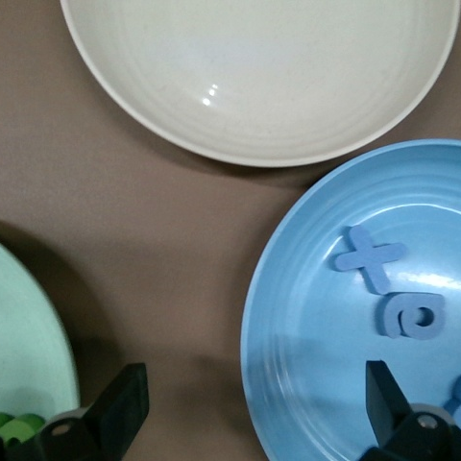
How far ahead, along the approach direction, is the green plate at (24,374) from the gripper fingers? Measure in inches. 0.4 in
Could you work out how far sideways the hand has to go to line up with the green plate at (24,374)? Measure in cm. left: 11.1 cm
